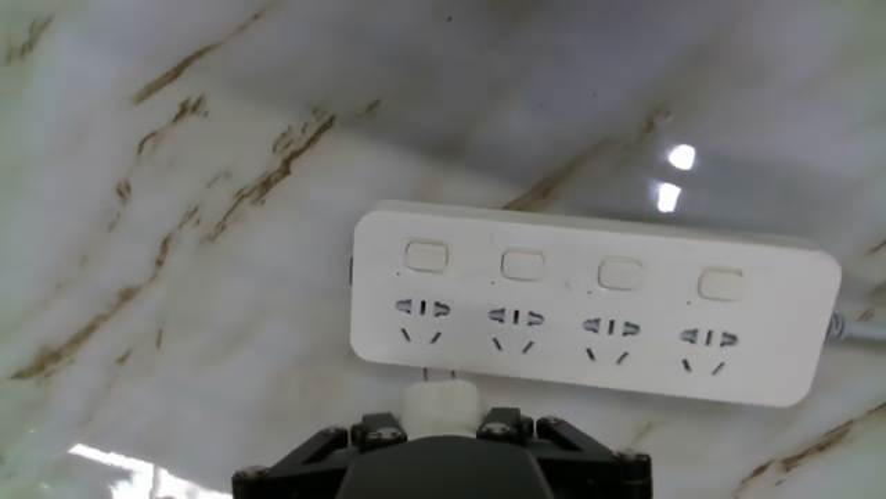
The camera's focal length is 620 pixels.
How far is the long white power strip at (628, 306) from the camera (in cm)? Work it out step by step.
Real span ≈ 20.7 cm
Edge pixels: (353, 280), (827, 326)
Span in the image = √((827 − 353)² + (326 − 280)²) = 476 px
Depth = focal length × real span ÷ span in the image = 620 × 20.7 ÷ 476 = 27.0 cm
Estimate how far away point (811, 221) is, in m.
0.287
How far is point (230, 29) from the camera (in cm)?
27.9
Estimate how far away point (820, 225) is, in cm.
28.7
